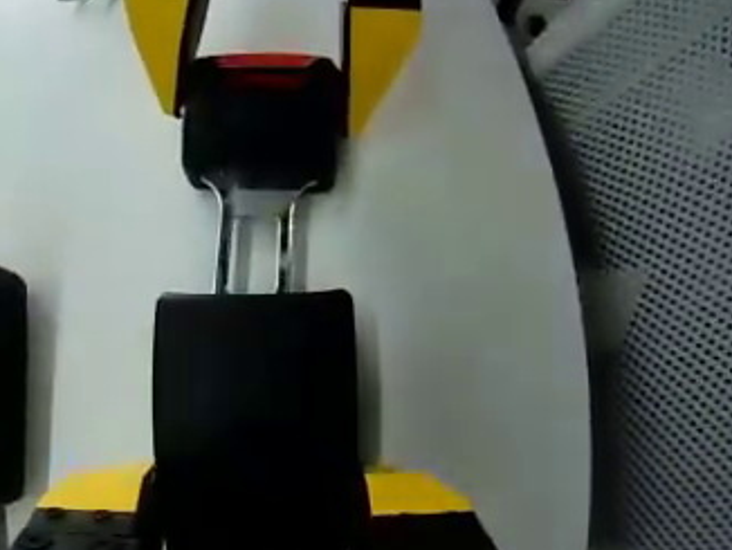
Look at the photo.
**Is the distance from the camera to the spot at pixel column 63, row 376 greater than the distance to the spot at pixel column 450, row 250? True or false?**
False

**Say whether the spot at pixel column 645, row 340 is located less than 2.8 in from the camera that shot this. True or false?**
False

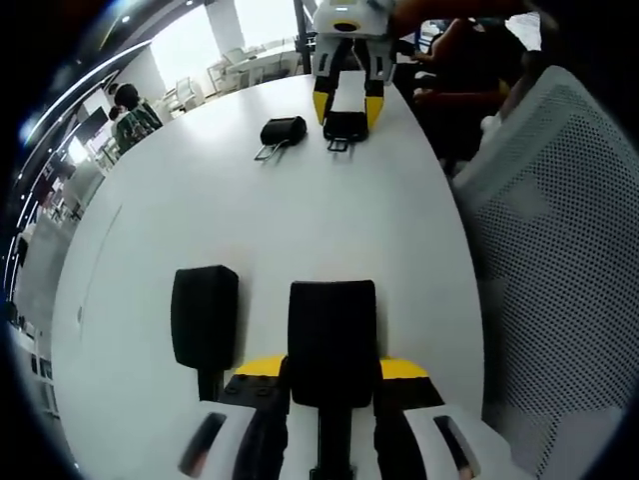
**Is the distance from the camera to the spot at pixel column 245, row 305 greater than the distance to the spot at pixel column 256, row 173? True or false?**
False

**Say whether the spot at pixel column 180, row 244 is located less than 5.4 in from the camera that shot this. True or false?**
False

